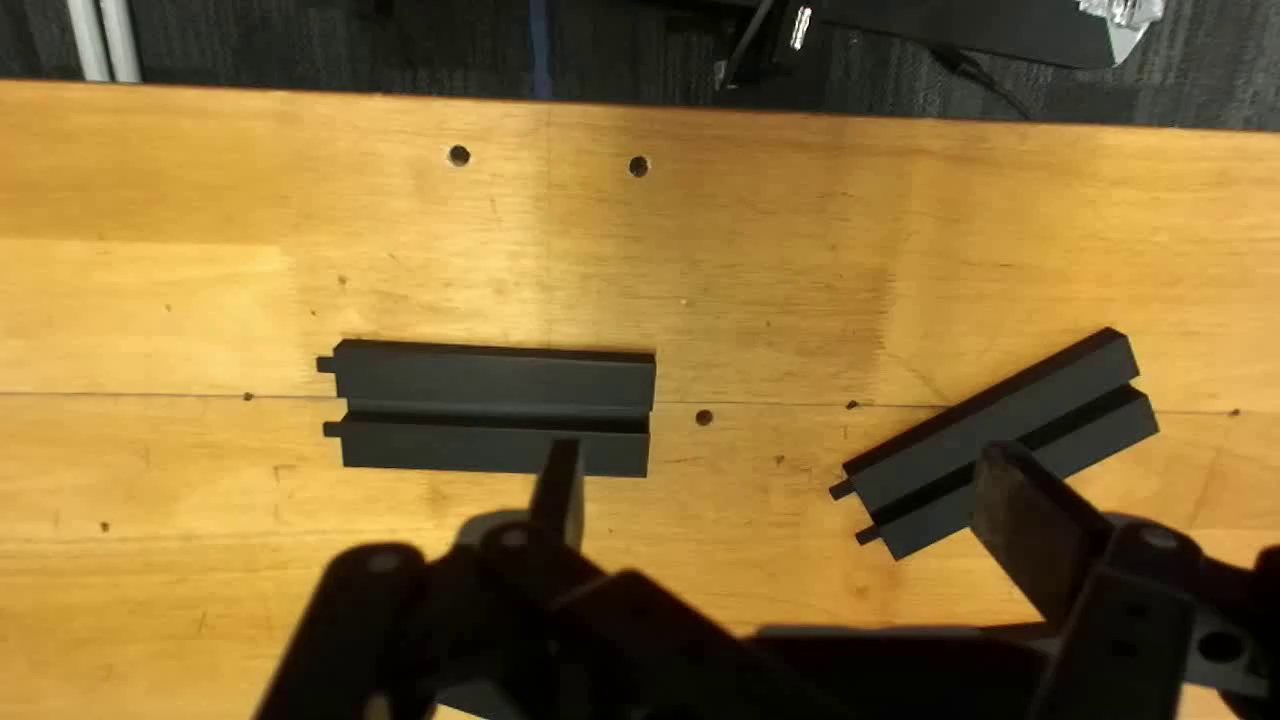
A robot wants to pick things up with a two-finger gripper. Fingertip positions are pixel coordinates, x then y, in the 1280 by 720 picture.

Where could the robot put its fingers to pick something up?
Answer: [[490, 328], [491, 480]]

